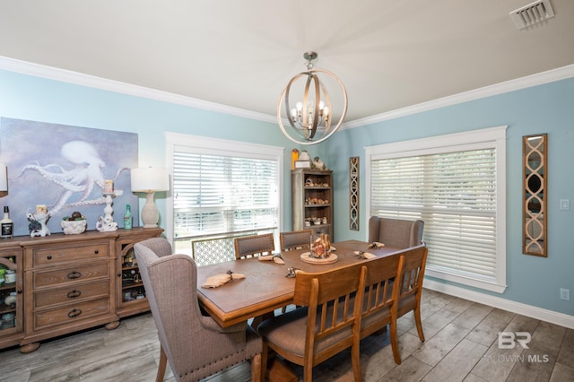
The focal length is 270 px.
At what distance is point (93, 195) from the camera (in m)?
3.00

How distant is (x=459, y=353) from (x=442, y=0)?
2752 millimetres

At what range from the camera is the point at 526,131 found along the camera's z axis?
306cm

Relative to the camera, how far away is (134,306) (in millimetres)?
2904

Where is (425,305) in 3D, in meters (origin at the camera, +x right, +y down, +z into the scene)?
(1.70, 1.40, 3.34)

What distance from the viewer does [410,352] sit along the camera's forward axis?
234 centimetres

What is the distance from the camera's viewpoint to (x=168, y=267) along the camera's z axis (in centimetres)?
141

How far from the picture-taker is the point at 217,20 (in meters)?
2.00

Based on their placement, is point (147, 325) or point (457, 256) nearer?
point (147, 325)

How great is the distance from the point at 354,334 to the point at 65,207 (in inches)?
120

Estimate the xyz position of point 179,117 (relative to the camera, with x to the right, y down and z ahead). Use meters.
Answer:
(-1.42, -0.97, 3.60)

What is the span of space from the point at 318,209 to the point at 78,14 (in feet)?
13.5

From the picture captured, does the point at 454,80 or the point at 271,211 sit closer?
the point at 454,80

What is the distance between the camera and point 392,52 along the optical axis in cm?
246

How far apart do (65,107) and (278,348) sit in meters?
3.17

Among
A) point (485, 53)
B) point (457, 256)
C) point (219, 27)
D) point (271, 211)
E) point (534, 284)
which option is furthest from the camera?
point (271, 211)

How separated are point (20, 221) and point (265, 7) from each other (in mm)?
2981

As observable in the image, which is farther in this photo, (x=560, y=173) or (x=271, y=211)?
(x=271, y=211)

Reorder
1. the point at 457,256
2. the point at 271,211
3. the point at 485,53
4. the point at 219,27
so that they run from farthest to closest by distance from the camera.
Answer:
the point at 271,211
the point at 457,256
the point at 485,53
the point at 219,27

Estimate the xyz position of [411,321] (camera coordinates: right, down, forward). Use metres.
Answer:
(1.33, 1.40, 2.91)

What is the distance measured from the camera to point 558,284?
9.42 feet

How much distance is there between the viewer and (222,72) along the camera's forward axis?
9.36 ft

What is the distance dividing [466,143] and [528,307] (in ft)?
6.60
